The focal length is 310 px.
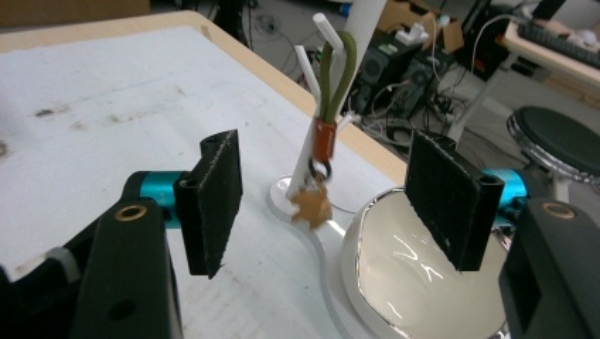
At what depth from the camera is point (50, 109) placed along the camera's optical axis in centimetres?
35.9

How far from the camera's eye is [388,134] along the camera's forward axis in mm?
1647

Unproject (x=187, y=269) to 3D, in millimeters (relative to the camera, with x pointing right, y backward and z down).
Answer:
(-100, -275, 90)

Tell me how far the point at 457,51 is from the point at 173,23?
98.33 inches

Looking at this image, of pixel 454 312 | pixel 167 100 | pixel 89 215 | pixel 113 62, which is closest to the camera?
pixel 454 312

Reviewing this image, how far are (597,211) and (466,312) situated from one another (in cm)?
200.7

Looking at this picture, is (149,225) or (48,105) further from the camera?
(48,105)

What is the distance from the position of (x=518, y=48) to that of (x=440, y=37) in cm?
106.3

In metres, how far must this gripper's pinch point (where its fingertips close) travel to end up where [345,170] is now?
0.304

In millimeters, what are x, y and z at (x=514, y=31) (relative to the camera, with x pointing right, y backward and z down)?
(825, -1171, -528)

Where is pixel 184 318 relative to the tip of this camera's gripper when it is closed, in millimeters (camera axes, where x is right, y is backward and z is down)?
(-102, -135, 115)

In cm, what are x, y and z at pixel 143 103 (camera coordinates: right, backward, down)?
(-20.6, -40.5, -8.7)

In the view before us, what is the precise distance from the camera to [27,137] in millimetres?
327

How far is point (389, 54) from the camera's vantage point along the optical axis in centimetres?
146.0

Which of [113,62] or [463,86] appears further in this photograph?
[463,86]

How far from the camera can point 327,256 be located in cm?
30.2

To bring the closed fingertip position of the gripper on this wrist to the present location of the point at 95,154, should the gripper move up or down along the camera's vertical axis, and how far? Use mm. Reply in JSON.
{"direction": "up", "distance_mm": 22}

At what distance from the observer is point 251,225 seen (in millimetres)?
321

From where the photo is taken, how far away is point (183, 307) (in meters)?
0.253

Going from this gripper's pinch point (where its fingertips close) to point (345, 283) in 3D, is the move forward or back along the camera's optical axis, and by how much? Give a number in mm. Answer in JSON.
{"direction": "forward", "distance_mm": 139}

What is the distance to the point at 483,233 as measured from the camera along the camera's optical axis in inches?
3.06

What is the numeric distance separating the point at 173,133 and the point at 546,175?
2.039m

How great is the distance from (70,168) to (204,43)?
0.329 m

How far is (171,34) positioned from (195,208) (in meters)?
0.560

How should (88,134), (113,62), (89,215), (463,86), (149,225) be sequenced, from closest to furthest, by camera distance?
(149,225) < (89,215) < (88,134) < (113,62) < (463,86)

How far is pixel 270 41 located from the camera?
2139 mm

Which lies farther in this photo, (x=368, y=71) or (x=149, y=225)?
(x=368, y=71)
